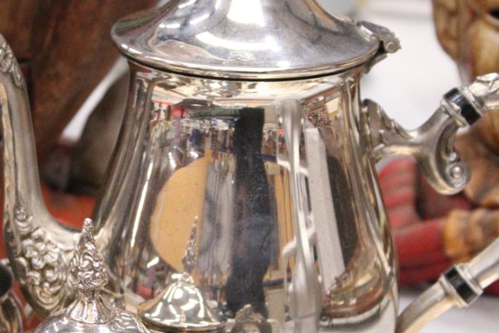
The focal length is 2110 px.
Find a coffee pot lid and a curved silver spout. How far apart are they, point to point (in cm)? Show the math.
Coffee pot lid: at (246, 9), depth ≈ 83.7 cm
Curved silver spout: at (22, 183), depth ≈ 89.3 cm
Gap across the image ≈ 11.6 cm
Depth gap = 89.3 − 83.7 = 5.6 cm
Straight-line distance = √(gap across the image² + depth gap²) = √(11.6² + 5.6²) = 12.9 cm
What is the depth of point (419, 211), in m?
1.167
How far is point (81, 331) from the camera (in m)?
0.791
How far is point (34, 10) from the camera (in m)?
1.038
